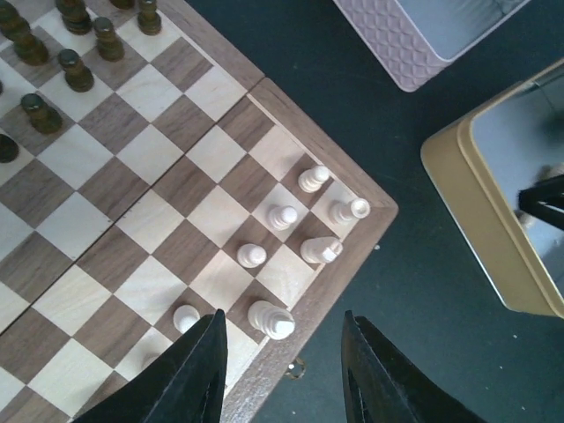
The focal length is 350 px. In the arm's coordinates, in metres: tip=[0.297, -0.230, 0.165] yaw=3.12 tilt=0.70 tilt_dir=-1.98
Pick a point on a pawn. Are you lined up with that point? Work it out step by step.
Pawn: at (46, 119)
Going straight down, the gripper lands at: (223, 303)
Offset right in the picture ≈ -0.106 m
Offset up in the picture ≈ 0.102 m
Picture right, in the arm's axes = (cos(yaw), sin(yaw)) = (cos(3.12), sin(3.12)) = (-1.000, 0.022)
Picture up, in the arm's axes = (-sin(yaw), cos(yaw)) = (-0.022, -1.000)
Move = offset right * picture right + offset up * picture up = -0.106 * (-1.000, 0.022) + 0.102 * (-0.022, -1.000) = (0.104, -0.104) m
New position = tip + move = (0.297, -0.230) + (0.104, -0.104) = (0.401, -0.334) m
Distance to move = sqrt(0.104^2 + (-0.104)^2) = 0.147 m
Lined up (within 0.02 m)? 0.147 >= 0.02, so no
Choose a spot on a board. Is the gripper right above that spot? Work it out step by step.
Board: at (129, 207)
Going straight down, the gripper lands at: (223, 303)
Offset right in the picture ≈ -0.059 m
Offset up in the picture ≈ 0.057 m
Picture right, in the arm's axes = (cos(yaw), sin(yaw)) = (cos(3.12), sin(3.12)) = (-1.000, 0.022)
Picture up, in the arm's axes = (-sin(yaw), cos(yaw)) = (-0.022, -1.000)
Move = offset right * picture right + offset up * picture up = -0.059 * (-1.000, 0.022) + 0.057 * (-0.022, -1.000) = (0.058, -0.058) m
New position = tip + move = (0.297, -0.230) + (0.058, -0.058) = (0.355, -0.288) m
Distance to move = sqrt(0.058^2 + (-0.058)^2) = 0.082 m
Lined up (within 0.02 m)? 0.082 >= 0.02, so no
